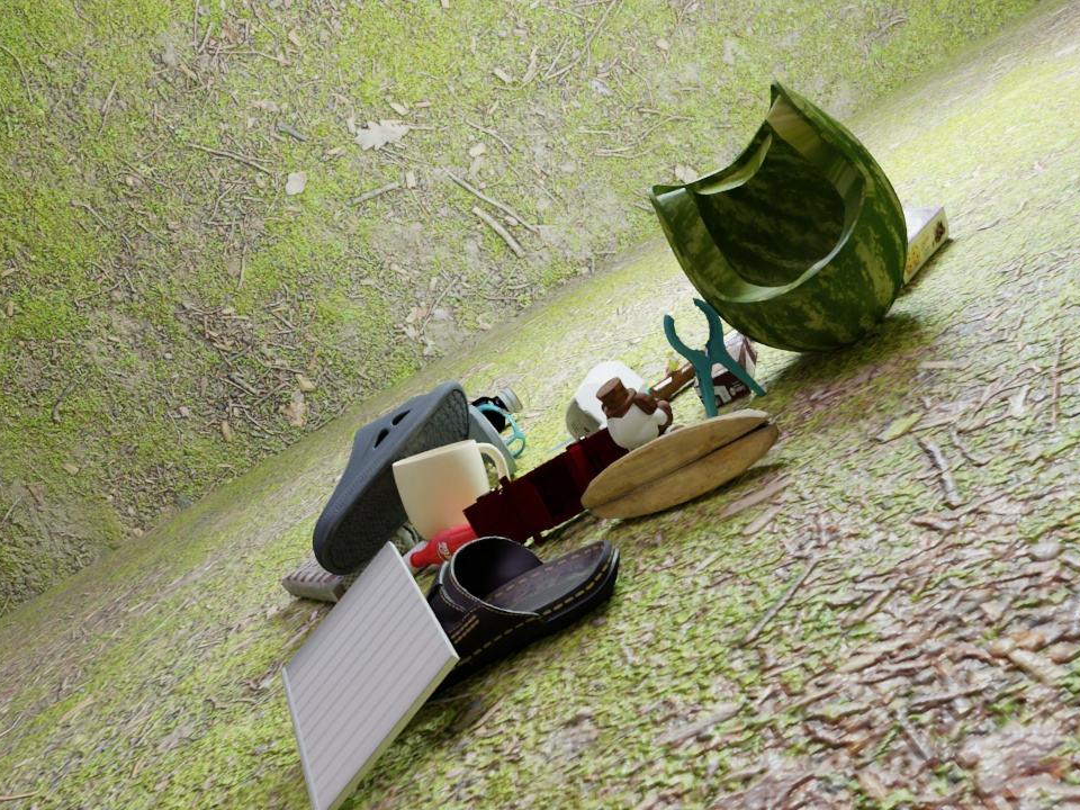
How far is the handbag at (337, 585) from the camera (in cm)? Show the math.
Edges: (298, 597), (408, 522)
True size across the view: about 16.2 cm
Size in pixels = sqrt((408 - 298)^2 + (597 - 522)^2) = 133 px
Focal length: about 1030 px
Distance = focal length * true size / size in pixels = 1030 * 16.2 / 133 = 125.5 cm
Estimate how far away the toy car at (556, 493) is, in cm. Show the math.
Edges: (478, 536), (612, 440)
True size across the view: about 15.8 cm
Size in pixels = sqrt((612 - 478)^2 + (536 - 440)^2) = 165 px
Distance = focal length * true size / size in pixels = 1030 * 15.8 / 165 = 98.6 cm
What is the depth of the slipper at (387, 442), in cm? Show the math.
Edges: (455, 381), (320, 565)
True size across the view: about 26.6 cm
Size in pixels = sqrt((455 - 320)^2 + (565 - 381)^2) = 228 px
Distance = focal length * true size / size in pixels = 1030 * 26.6 / 228 = 120.2 cm
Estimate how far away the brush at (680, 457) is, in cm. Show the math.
Edges: (586, 509), (774, 423)
True size across the view: about 17.6 cm
Size in pixels = sqrt((774 - 586)^2 + (509 - 423)^2) = 207 px
Distance = focal length * true size / size in pixels = 1030 * 17.6 / 207 = 87.6 cm
